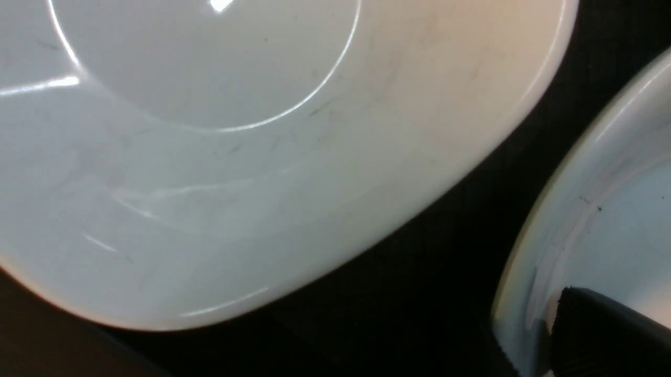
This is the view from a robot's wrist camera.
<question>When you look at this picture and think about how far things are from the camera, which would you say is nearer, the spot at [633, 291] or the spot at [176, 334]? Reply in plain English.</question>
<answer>The nearer one is the spot at [176, 334].</answer>
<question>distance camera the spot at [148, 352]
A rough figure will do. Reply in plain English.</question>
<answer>It's 10 cm away.</answer>
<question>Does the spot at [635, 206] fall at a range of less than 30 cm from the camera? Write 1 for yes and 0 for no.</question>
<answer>1</answer>
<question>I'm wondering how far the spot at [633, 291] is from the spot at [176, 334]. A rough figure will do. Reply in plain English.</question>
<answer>Estimated: 12 cm.</answer>
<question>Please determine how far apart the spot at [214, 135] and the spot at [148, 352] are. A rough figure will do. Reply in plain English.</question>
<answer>My estimate is 5 cm.</answer>
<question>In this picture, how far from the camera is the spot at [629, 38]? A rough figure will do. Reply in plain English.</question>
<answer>Close to 11 cm.</answer>
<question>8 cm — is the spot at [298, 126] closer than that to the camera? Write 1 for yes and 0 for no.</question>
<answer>0</answer>
